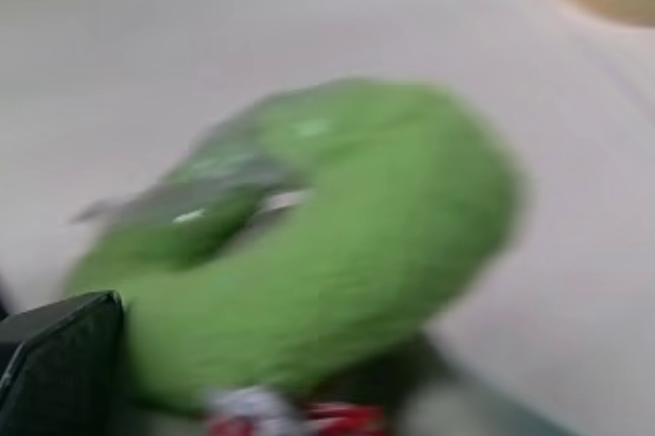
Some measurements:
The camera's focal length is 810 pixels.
What gripper opening do I need for the green plush keychain at pixel (402, 177)?
Roughly 5.3 centimeters.
